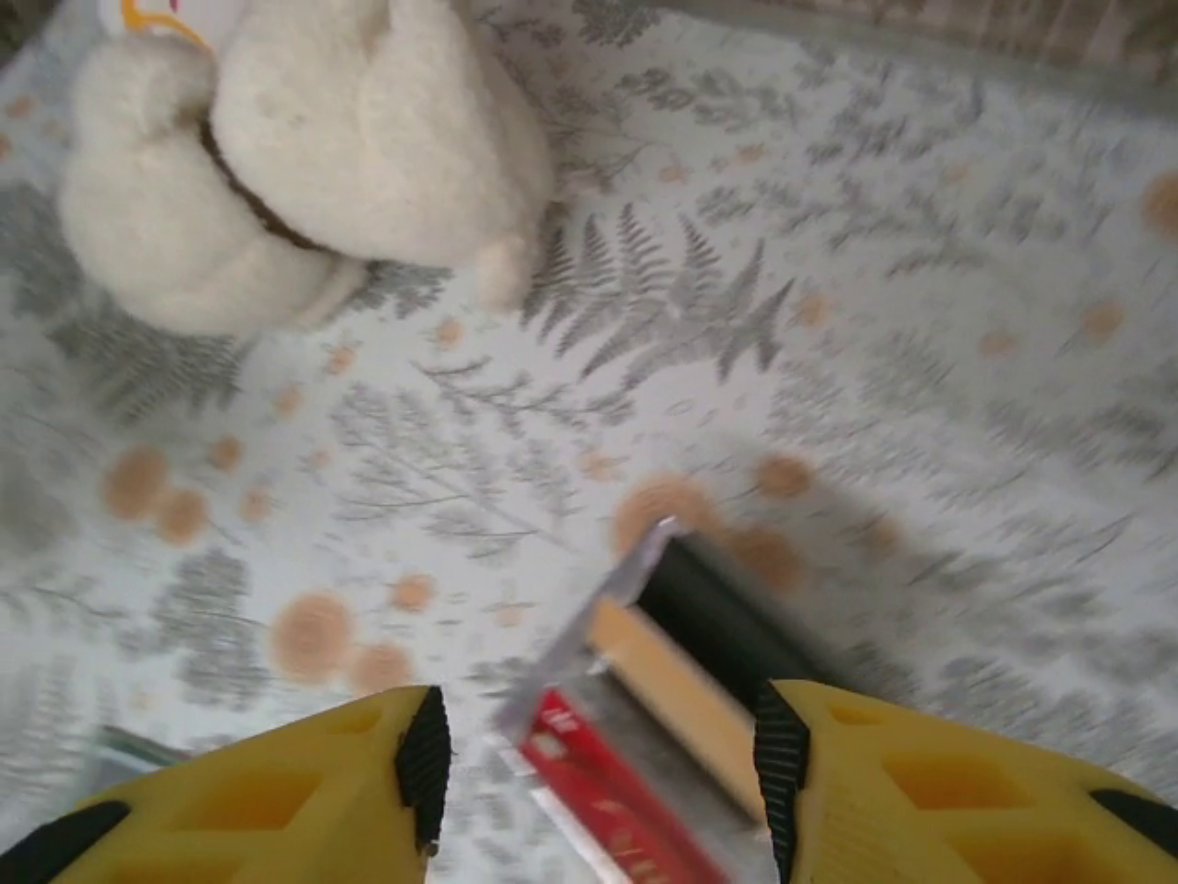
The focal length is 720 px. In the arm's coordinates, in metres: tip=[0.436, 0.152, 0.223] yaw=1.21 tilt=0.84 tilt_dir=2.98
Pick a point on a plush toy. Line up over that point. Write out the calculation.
Plush toy: pixel (313, 148)
Going straight down, the gripper lands at: (701, 719)
Gap right in the image ≈ -0.137 m
Gap up in the image ≈ 0.219 m
Image right, in the arm's axes = (cos(yaw), sin(yaw)) = (cos(1.21), sin(1.21)) = (0.353, 0.936)
Image up, in the arm's axes = (-sin(yaw), cos(yaw)) = (-0.936, 0.353)
Move = gap right × image right + gap up × image up = -0.137 × (0.353, 0.936) + 0.219 × (-0.936, 0.353) = (-0.253, -0.051) m
New position = tip + move = (0.436, 0.152) + (-0.253, -0.051) = (0.183, 0.101) m
Length of the move = √((-0.253)² + (-0.051)²) = 0.258 m
Already lined up (within 0.02 m)? 0.258 ≥ 0.02, so no
